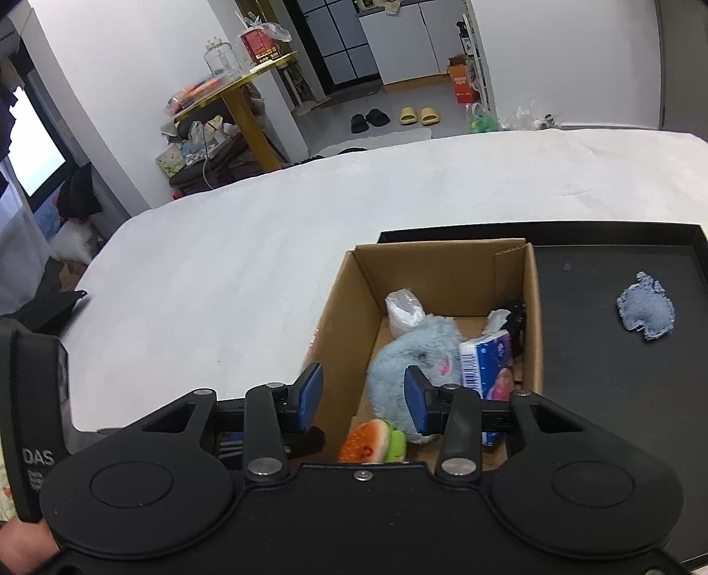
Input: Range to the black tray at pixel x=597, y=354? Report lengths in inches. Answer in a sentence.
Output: The black tray at pixel x=597, y=354 appears at a camera distance of 9.6 inches.
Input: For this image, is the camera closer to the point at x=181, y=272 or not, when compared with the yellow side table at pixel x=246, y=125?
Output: Yes
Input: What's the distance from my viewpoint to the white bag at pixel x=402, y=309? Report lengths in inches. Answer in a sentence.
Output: From the viewpoint of this photo, the white bag at pixel x=402, y=309 is 11.5 inches away.
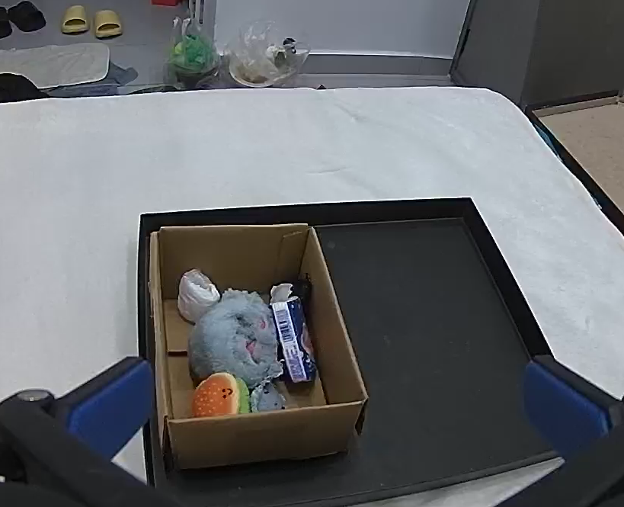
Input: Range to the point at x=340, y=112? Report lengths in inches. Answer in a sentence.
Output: The point at x=340, y=112 appears at a camera distance of 35.9 inches.
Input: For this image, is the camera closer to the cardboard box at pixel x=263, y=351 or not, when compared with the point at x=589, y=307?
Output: Yes
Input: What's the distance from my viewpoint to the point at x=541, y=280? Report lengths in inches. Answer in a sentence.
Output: From the viewpoint of this photo, the point at x=541, y=280 is 26.7 inches away.
